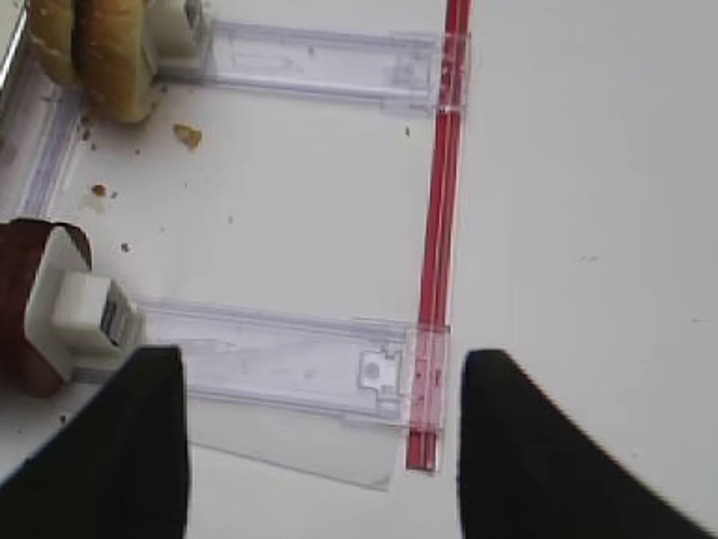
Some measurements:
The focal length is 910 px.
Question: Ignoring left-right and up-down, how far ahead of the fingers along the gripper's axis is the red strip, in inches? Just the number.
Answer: 9.6

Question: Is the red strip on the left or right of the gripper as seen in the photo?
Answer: right

